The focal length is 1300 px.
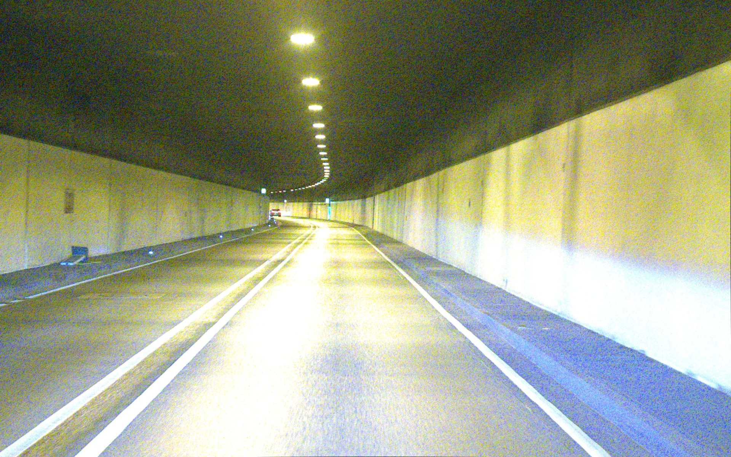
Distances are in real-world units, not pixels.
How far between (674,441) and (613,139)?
23.9ft

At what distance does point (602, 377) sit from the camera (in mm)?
11807

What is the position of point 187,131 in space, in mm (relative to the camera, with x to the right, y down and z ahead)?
(-6977, -3626, 51838)

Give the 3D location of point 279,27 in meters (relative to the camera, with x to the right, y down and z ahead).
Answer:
(-1.53, -3.55, 23.78)

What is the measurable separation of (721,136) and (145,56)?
19367 millimetres

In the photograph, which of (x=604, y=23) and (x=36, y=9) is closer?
(x=604, y=23)

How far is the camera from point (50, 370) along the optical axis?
502 inches

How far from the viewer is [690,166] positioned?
1167 centimetres

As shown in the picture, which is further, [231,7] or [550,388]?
[231,7]

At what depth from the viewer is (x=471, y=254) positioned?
31486mm

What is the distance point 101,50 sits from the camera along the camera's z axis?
89.8 ft

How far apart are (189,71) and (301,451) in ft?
77.3

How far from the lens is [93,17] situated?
22.7m

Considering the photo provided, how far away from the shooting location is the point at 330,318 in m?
19.3

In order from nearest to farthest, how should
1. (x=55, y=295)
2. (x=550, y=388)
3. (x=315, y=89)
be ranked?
1. (x=550, y=388)
2. (x=55, y=295)
3. (x=315, y=89)

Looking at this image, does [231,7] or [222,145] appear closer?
[231,7]

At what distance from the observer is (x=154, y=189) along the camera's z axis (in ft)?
143

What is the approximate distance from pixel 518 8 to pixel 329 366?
9.59m

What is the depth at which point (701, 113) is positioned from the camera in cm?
1141

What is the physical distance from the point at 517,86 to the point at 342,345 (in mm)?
10277

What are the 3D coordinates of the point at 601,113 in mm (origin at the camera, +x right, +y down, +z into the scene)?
(2947, -1353, 16116)

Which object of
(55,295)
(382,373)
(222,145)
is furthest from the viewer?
(222,145)

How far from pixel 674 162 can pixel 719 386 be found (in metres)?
2.64
